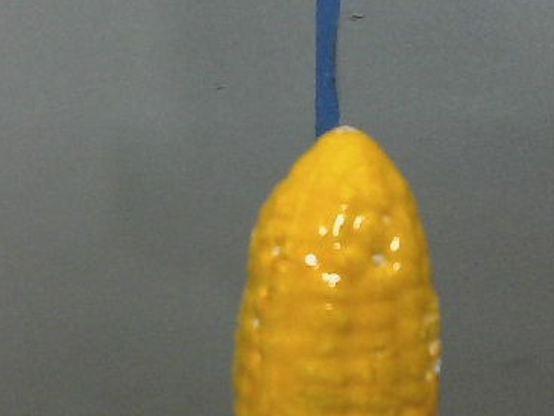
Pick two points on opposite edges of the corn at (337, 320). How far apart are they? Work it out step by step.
Physical size ≈ 3.8 cm
Edge pixels: (239, 320), (439, 320)
Apparent size = 439 - 239 = 200 px
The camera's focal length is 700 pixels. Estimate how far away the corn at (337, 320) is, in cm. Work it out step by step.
Distance = focal length · physical size / apparent size = 700 · 3.8 / 200 = 13.3 cm
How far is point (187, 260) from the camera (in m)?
0.29
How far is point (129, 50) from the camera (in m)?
0.30
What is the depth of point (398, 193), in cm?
13.4
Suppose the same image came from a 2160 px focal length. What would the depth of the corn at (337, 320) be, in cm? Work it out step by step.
Distance = focal length · physical size / apparent size = 2160 · 3.8 / 200 = 41.0 cm
